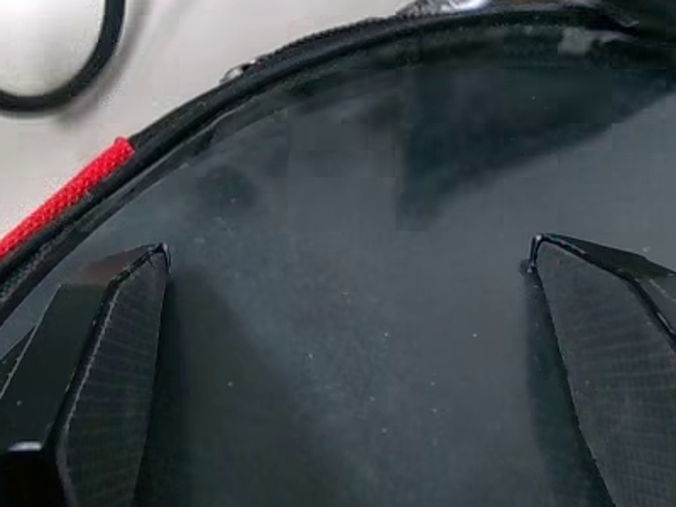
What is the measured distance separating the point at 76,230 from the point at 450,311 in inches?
2.38

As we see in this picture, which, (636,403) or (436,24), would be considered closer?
(636,403)

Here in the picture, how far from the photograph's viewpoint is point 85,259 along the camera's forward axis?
0.102 metres

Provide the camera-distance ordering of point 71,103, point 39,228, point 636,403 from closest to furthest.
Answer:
1. point 636,403
2. point 39,228
3. point 71,103

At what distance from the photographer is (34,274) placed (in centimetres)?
10.1

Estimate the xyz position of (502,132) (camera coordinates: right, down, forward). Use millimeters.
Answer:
(29, -22, 121)

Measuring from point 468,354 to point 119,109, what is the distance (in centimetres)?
9.2

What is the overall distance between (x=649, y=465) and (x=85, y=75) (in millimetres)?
130

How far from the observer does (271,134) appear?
0.116m

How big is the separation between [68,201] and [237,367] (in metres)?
0.040

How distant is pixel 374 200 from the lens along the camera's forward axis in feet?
0.370

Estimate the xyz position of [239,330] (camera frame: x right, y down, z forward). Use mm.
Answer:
(-15, 12, 101)

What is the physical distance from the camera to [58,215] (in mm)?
105

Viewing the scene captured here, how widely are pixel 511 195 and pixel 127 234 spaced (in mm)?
65

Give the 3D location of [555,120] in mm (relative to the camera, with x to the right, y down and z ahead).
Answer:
(39, -24, 122)

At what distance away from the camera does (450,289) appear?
0.106 metres

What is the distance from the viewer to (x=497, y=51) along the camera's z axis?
0.410ft

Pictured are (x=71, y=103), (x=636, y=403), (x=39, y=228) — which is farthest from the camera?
(x=71, y=103)

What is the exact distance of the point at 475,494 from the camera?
9.4 centimetres

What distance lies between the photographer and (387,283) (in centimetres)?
10.6

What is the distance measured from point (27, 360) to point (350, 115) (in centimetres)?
7.3

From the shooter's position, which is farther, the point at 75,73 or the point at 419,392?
the point at 75,73

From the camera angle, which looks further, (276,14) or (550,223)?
(276,14)
